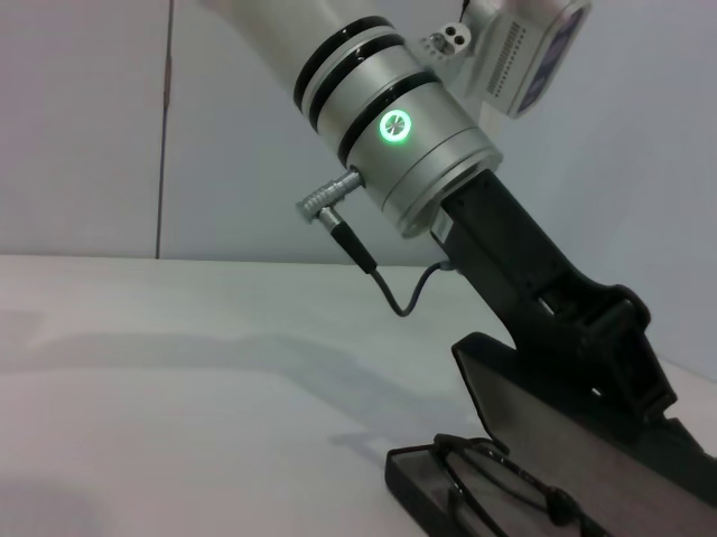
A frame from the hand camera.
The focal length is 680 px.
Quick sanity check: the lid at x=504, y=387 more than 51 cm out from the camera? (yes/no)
no
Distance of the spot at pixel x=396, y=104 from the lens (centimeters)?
29.3 cm
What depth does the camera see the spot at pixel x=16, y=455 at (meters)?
0.324 m
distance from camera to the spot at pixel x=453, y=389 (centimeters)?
47.8 cm
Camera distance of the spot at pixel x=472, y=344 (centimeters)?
33.7 cm
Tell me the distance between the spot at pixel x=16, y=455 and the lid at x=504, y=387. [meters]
0.232 m
